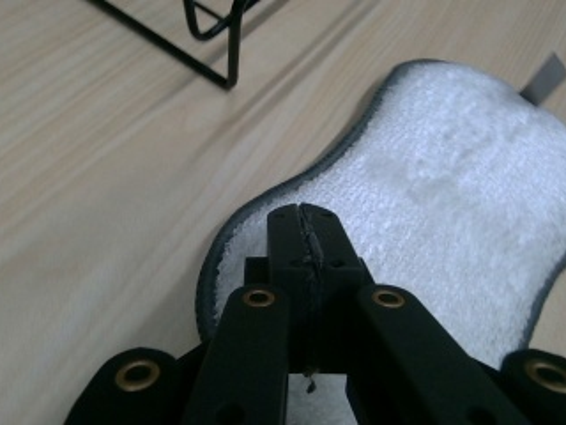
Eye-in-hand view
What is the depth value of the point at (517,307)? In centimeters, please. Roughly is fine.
14 cm
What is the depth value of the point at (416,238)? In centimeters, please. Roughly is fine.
14 cm
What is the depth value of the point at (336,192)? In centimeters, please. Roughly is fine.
14 cm
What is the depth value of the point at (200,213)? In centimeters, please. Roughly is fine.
13 cm
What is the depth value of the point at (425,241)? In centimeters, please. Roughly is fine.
14 cm
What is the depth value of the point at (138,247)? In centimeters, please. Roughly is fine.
13 cm
